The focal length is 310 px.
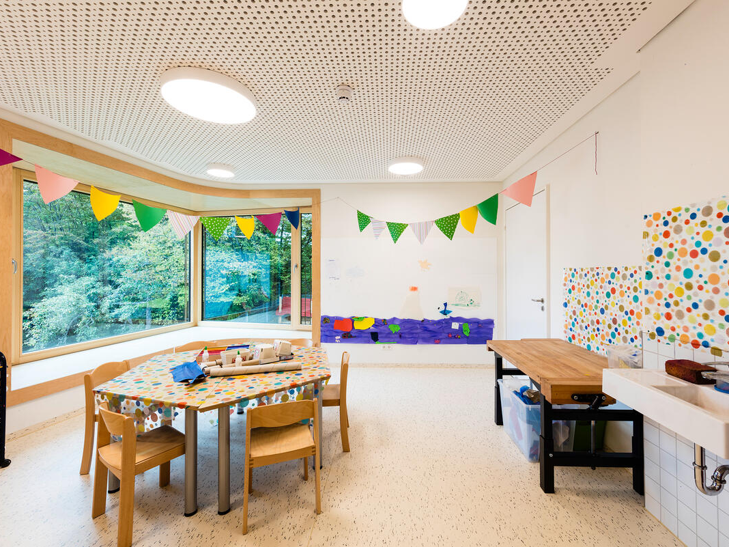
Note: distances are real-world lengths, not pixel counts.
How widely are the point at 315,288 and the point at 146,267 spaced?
2.19 m

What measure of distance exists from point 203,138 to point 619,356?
3.57m

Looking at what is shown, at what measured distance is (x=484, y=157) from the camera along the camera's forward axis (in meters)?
3.25

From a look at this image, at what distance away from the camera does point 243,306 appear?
4.92 metres

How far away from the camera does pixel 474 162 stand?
3395 mm

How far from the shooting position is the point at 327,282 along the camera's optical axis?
14.3 ft

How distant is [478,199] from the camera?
415 cm

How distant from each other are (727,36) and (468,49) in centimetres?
104

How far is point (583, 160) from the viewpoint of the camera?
7.66 feet

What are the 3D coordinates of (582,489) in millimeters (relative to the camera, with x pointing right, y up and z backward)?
(1292, -1276, -1791)

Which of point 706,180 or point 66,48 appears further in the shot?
point 66,48

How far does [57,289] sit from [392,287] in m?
3.58

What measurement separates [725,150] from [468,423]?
2344 millimetres

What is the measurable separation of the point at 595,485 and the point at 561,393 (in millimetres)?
768

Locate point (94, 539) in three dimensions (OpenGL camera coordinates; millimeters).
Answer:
(-1257, -1247, -1535)

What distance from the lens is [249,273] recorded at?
4.86 metres

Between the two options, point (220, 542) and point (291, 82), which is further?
point (291, 82)

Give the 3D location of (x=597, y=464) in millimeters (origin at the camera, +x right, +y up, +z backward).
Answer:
(1300, -1058, -1683)

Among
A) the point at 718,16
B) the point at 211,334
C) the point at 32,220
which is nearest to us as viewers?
the point at 718,16

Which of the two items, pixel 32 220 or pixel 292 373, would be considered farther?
pixel 32 220

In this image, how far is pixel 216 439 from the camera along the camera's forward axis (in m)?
2.51

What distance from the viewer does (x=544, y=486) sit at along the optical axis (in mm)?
1771

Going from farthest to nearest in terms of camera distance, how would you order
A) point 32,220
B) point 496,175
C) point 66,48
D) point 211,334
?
1. point 211,334
2. point 496,175
3. point 32,220
4. point 66,48
